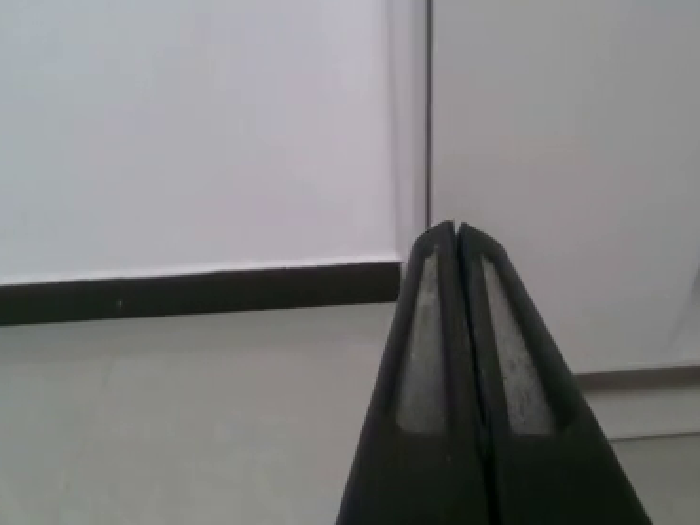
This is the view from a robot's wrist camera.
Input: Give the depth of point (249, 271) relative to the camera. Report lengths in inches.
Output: ~29.2 inches
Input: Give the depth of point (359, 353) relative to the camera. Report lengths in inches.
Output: ~28.5 inches
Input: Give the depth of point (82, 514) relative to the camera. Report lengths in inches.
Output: ~24.1 inches
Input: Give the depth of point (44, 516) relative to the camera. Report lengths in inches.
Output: ~24.2 inches
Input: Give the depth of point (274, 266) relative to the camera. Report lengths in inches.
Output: ~29.3 inches
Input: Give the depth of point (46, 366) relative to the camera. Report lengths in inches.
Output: ~29.2 inches
